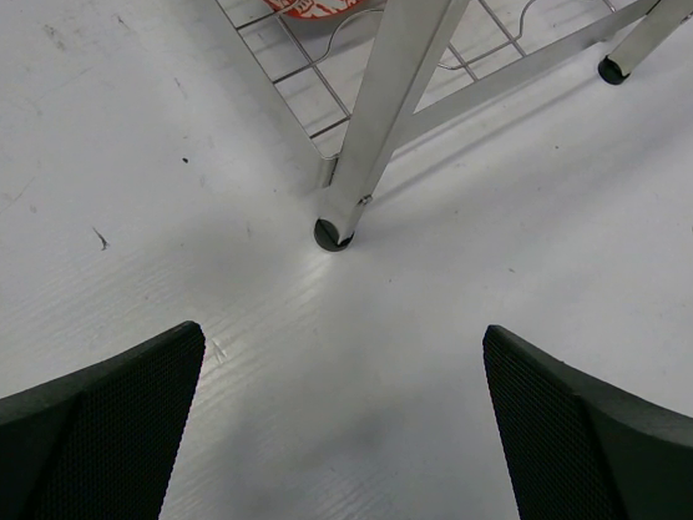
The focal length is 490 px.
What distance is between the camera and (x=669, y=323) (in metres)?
0.313

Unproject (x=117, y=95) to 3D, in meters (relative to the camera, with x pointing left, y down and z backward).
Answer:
(0.137, -0.099, -0.299)

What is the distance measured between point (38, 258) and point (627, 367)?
351 mm

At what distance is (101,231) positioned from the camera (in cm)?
27.3

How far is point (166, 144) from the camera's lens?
294mm

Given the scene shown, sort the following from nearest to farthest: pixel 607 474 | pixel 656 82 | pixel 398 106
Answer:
1. pixel 607 474
2. pixel 398 106
3. pixel 656 82

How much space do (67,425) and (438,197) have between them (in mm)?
263

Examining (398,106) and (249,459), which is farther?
(249,459)

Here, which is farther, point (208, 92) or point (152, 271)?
point (208, 92)

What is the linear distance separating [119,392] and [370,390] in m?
0.186

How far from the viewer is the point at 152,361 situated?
116mm

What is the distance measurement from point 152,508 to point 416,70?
0.137 metres

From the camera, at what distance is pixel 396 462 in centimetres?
26.1

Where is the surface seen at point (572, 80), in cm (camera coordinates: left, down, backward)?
(-16.9, -13.4, -36.1)

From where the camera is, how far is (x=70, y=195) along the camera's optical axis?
27.6 cm

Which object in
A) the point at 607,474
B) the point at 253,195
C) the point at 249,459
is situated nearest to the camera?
the point at 607,474

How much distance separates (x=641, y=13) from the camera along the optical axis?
31.5 cm

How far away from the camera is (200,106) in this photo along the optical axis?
1.001 feet

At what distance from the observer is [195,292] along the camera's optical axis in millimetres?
271

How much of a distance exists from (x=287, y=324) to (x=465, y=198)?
0.141 m

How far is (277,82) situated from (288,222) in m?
0.096

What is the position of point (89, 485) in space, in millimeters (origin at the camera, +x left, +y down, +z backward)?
(48, 42, -89)
